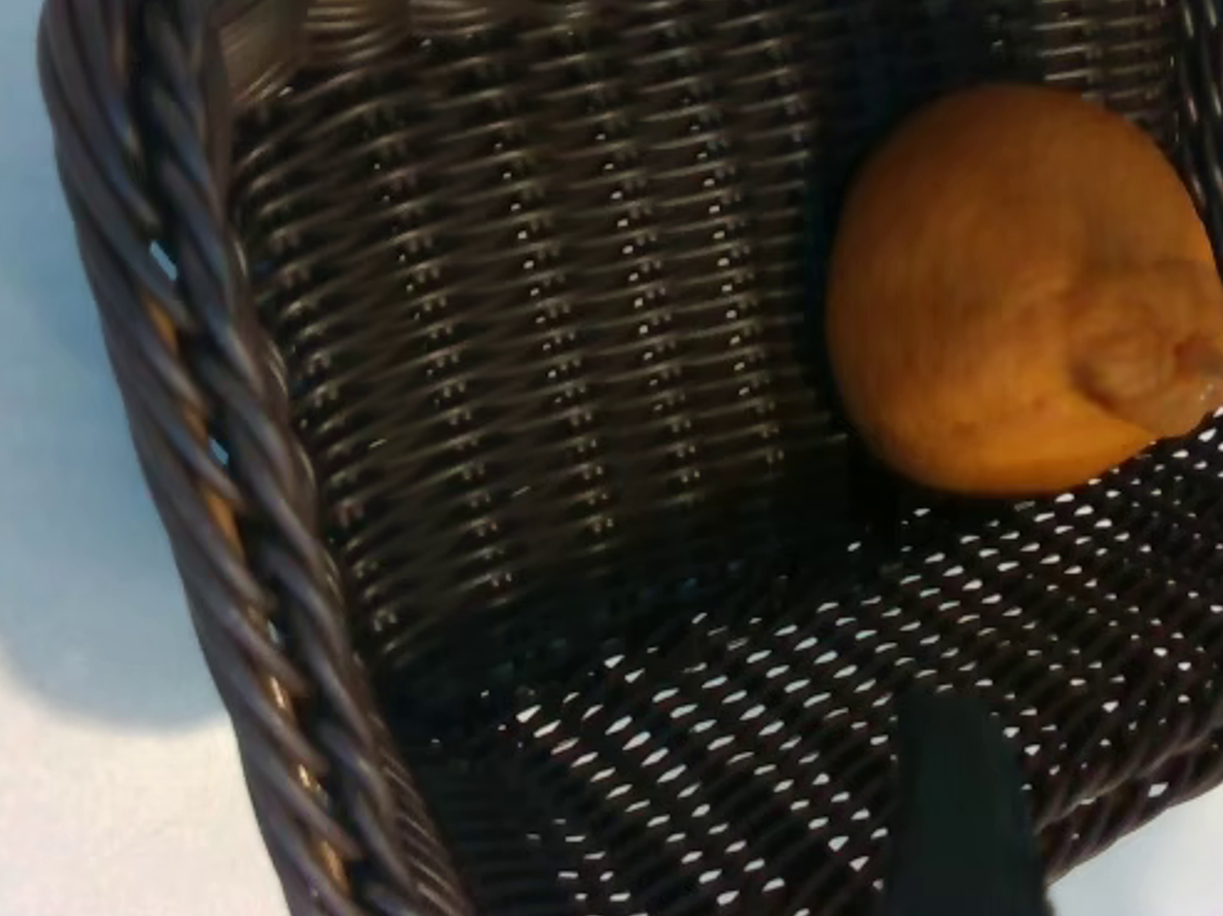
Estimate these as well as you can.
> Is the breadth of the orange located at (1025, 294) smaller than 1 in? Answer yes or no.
no
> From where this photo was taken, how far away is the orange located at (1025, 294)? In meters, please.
0.166 m
